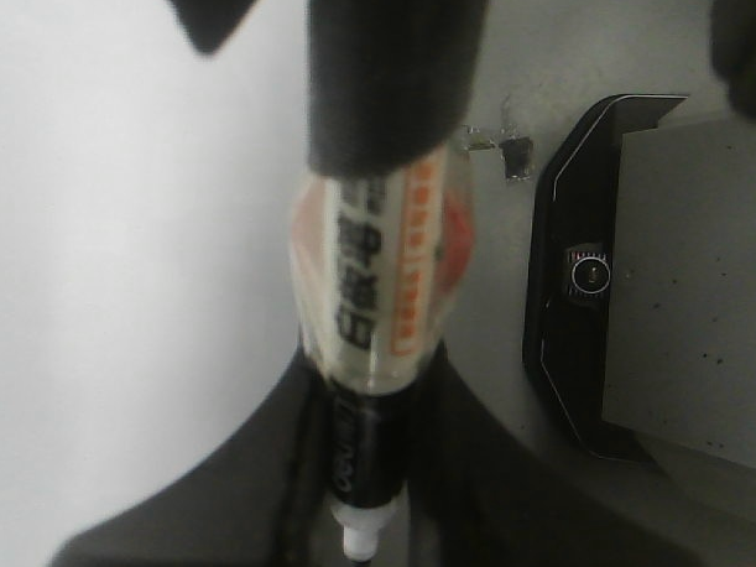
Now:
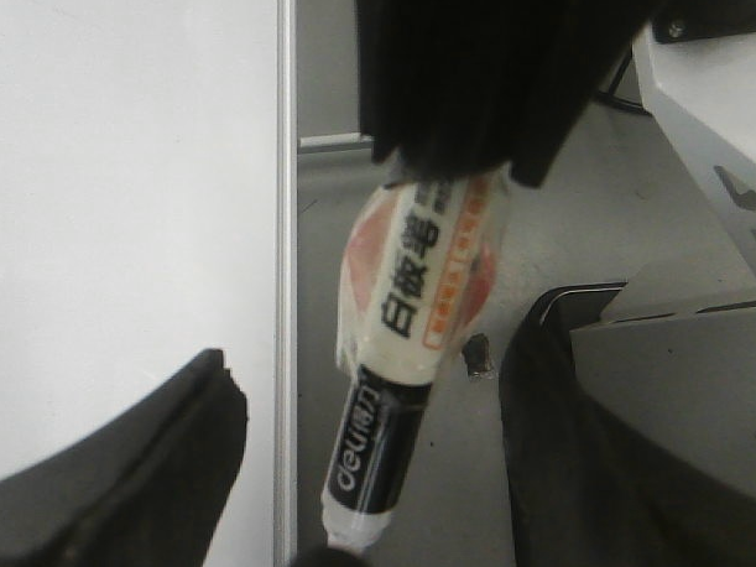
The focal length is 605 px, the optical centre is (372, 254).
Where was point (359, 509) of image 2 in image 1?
moved
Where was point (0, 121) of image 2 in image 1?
out of view
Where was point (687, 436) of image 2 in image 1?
[730, 233]
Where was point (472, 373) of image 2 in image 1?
[510, 176]
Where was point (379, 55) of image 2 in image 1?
moved
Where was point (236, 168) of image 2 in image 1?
out of view
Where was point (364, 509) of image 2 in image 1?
moved
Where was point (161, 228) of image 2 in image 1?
out of view
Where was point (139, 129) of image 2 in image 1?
out of view
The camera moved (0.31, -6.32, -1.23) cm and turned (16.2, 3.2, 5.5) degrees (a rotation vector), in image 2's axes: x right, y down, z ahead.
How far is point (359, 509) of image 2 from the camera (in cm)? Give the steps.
In image 1: it moved, so can't triangulate
Depth ~ 12.4 cm
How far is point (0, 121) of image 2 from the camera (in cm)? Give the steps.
In image 1: out of view, so can't triangulate
Depth ~ 28.4 cm
